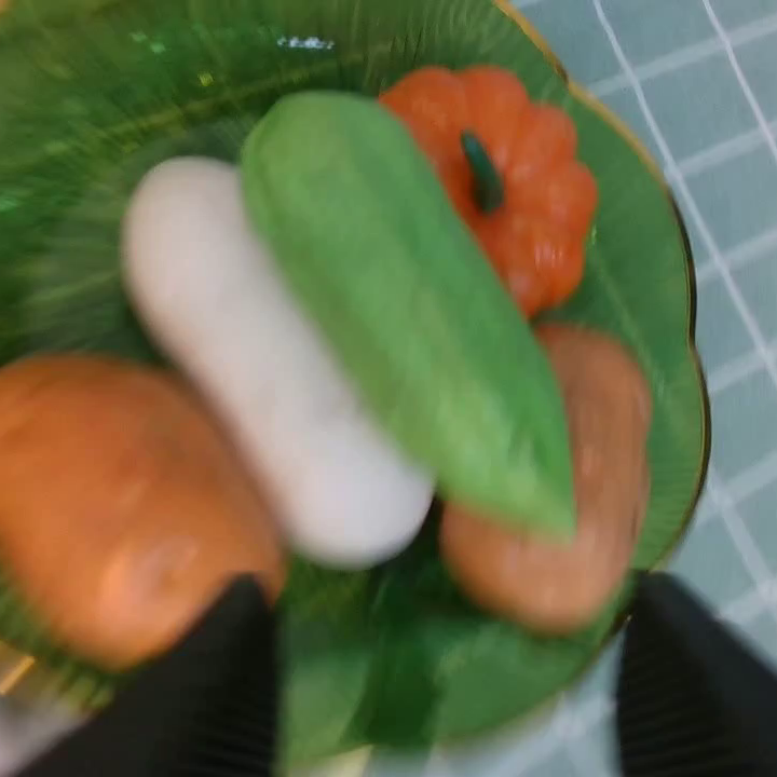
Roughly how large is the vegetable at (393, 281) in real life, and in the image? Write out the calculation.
Actual size ~ 12.3 cm
Endpoints: (282, 99), (543, 528)
Size in pixels = sqrt((543 - 282)**2 + (528 - 99)**2) = 502 px
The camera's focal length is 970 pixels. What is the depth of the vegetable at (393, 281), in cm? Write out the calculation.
Depth = focal length * actual size / size in pixels = 970 * 12.3 / 502 = 23.8 cm
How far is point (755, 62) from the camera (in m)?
0.396
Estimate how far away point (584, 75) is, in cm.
36.5
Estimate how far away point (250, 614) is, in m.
0.101
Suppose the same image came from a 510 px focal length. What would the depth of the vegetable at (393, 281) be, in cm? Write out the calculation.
Depth = focal length * actual size / size in pixels = 510 * 12.3 / 502 = 12.5 cm
